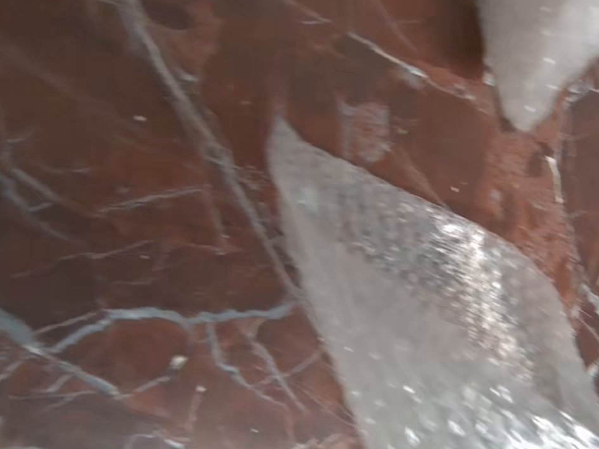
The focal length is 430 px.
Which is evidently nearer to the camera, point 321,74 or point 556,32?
point 556,32

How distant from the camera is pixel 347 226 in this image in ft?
0.640

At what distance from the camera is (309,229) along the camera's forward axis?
19.0cm

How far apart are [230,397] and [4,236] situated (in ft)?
0.288

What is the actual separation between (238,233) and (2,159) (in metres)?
0.072

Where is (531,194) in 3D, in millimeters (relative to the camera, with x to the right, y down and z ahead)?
(134, -17, 227)

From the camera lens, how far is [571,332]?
229mm

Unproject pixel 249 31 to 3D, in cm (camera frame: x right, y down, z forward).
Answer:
(-1.7, -7.1, 19.0)

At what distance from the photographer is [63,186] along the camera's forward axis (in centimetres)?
17.0

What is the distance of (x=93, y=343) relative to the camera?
16.8cm

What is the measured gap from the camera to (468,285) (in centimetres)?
20.7

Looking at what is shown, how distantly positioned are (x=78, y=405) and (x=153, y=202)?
0.070m

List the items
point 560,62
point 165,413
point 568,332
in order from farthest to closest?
point 568,332, point 165,413, point 560,62

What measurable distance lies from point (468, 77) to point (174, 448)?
0.684 ft

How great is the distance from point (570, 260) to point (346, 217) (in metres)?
0.151

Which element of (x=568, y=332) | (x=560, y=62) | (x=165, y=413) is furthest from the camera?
(x=568, y=332)

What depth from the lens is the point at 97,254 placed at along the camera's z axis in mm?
170

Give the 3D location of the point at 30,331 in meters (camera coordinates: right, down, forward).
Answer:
(-0.084, 0.034, 0.164)

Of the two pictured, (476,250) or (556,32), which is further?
(476,250)

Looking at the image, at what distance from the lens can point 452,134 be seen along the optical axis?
0.214 meters

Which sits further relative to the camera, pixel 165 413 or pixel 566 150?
pixel 566 150

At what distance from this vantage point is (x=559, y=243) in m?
0.231

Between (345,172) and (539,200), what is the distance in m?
0.122
